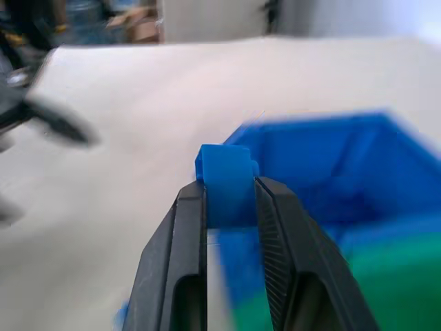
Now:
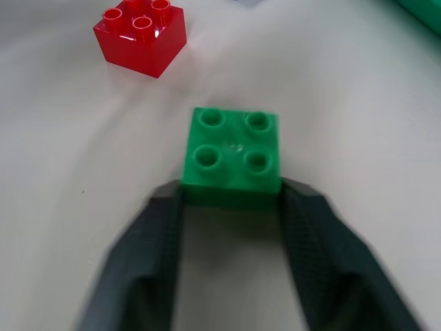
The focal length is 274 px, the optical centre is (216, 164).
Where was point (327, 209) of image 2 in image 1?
on the gripper
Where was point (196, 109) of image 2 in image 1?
moved
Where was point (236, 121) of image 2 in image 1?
moved
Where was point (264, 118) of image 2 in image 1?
moved
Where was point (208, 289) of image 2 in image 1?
out of view
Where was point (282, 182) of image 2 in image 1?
on the gripper
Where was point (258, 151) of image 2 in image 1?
moved
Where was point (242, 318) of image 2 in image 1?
out of view
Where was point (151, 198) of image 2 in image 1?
on the gripper
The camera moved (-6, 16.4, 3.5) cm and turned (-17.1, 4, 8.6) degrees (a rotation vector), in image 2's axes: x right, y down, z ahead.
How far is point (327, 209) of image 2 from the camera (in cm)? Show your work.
In image 1: it moves with the camera, so can't triangulate
Depth ≈ 7.0 cm
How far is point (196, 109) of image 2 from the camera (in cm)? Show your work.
In image 1: it moved, so can't triangulate
Depth ≈ 9.4 cm
